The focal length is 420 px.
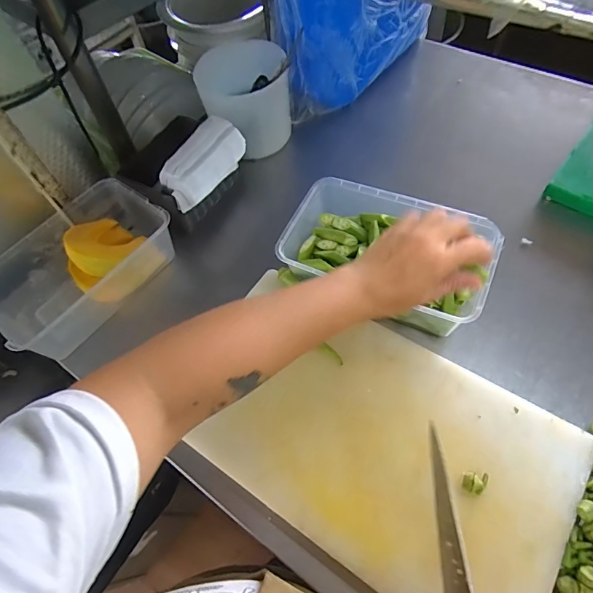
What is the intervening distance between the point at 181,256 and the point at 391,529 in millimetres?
467

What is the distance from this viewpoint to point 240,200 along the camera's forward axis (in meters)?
0.723

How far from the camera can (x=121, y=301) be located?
598 mm

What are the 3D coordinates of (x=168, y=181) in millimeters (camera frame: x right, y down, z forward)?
(-178, -161, 586)

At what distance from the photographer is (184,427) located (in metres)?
0.295

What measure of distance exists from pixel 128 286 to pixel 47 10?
0.377m

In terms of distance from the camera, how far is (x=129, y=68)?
855mm

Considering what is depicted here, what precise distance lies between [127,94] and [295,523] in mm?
807

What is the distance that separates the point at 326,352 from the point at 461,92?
0.614 metres

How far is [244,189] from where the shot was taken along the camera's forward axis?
72.4 cm

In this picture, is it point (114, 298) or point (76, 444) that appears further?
point (114, 298)

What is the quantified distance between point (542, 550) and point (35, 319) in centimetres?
66.6

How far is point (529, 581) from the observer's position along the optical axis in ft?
1.268

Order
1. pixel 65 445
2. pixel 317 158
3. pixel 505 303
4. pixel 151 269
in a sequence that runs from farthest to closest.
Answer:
1. pixel 317 158
2. pixel 151 269
3. pixel 505 303
4. pixel 65 445

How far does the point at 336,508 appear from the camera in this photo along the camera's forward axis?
1.436ft

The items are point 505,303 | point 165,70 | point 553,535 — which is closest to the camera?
point 553,535

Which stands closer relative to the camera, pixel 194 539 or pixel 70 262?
pixel 70 262

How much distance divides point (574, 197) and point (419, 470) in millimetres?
457

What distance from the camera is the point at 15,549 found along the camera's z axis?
16.9 cm

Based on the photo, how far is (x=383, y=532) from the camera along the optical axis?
426mm

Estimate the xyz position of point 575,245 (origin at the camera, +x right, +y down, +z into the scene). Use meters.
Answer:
(0.389, -0.072, 0.587)

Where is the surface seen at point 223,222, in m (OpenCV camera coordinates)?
(-0.123, -0.125, 0.708)

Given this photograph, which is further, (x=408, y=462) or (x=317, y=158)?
(x=317, y=158)
